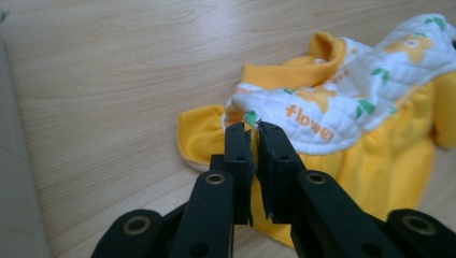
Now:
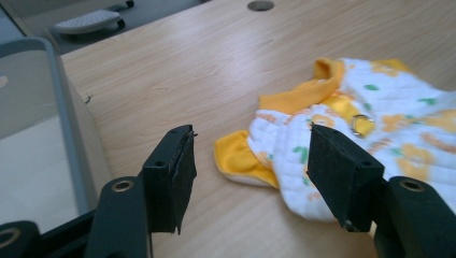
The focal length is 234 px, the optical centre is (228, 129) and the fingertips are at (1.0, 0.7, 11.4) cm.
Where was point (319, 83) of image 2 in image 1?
[317, 63]
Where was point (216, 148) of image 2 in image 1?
[181, 123]
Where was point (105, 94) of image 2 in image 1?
[31, 15]
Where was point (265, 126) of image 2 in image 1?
[244, 104]
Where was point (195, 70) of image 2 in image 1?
[165, 11]
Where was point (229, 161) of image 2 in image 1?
[195, 143]
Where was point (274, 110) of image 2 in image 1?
[260, 86]
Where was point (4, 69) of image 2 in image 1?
out of view
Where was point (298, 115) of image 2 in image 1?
[286, 97]
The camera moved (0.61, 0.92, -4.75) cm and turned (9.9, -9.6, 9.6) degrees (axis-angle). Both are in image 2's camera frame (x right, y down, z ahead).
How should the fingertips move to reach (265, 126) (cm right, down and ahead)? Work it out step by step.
Same point in image 1: (244, 104)
Lens distortion: small
Corrected for the turn = (244, 104) rotated by (-9.9, 9.6, -9.6) degrees = (283, 139)
Disparity in x = 283 − 265 = 18 px
Pixels from centre = 283 − 228 = 55 px
Depth = (focal length × move right − pixels from centre × move ahead) / disparity = (234 × 0.61 − 55 × (-4.75)) / 18 = (142.74 − (-261.25)) / 18 = 403.99 / 18 = 22.4 cm
Right of the camera = (x − centre x) × depth / focal length = (265 − 228) × 22.4 / 234 = 3.5 cm
Down from the camera = (y − centre y) × depth / focal length = (126 − 129) × 22.4 / 234 = -0.3 cm
Offset = (right, down, depth) − fingertips = (3.5, -0.3, 22.4) − (1.0, 0.7, 11.4) = (2.5, -1.0, 11.0) cm
If I closed now, would that point be between the fingertips? no
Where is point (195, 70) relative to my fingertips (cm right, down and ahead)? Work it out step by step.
Same point in image 1: (165, 11)
Lens distortion: small
Corrected for the turn = (165, 11) rotated by (-9.9, 9.6, -9.6) degrees = (194, 69)
Disparity in x = 194 − 195 = -1 px, too small to triangulate
Estimated depth ≈ 31.1 cm
Right of the camera = (x − centre x) × depth / focal length = (195 − 228) × 31.1 / 234 = -4.4 cm
Down from the camera = (y − centre y) × depth / focal length = (70 − 129) × 31.1 / 234 = -7.8 cm
Offset = (right, down, depth) − fingertips = (-4.4, -7.8, 31.1) − (1.0, 0.7, 11.4) = (-5.4, -8.5, 19.7) cm
If I closed now, would that point be between the fingertips? no
